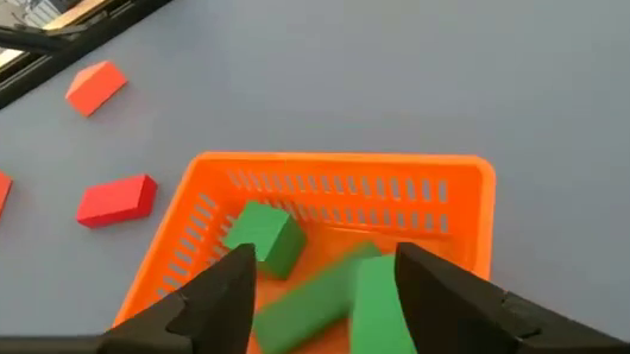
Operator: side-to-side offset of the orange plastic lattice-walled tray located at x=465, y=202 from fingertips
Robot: 6.4 centimeters to the right to line up with the orange plastic lattice-walled tray located at x=465, y=202.
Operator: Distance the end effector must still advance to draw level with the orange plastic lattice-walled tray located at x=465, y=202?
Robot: It's 5.4 centimeters.
